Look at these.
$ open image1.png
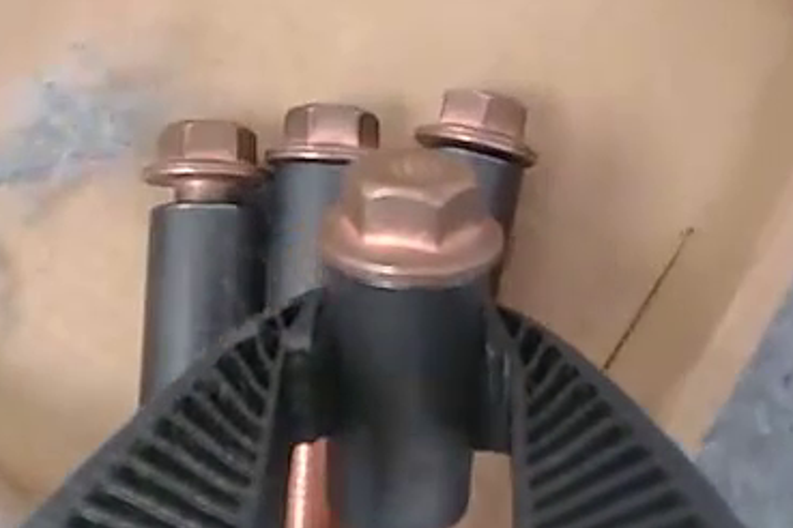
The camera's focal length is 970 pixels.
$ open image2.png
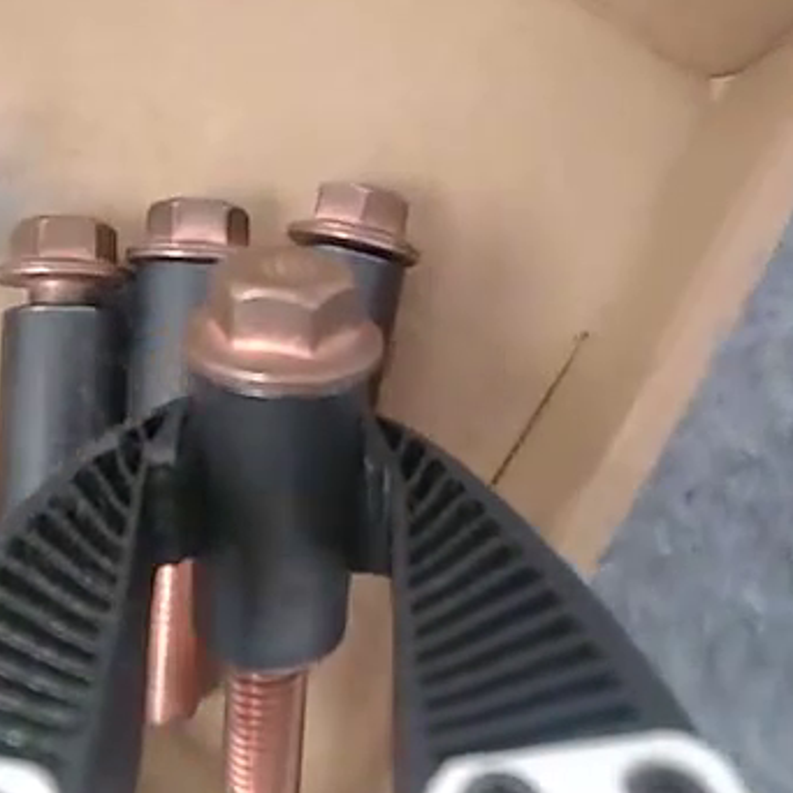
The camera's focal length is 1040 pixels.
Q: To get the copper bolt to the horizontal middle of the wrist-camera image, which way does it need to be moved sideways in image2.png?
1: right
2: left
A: 1: right
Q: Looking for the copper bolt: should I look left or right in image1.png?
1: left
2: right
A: 1: left
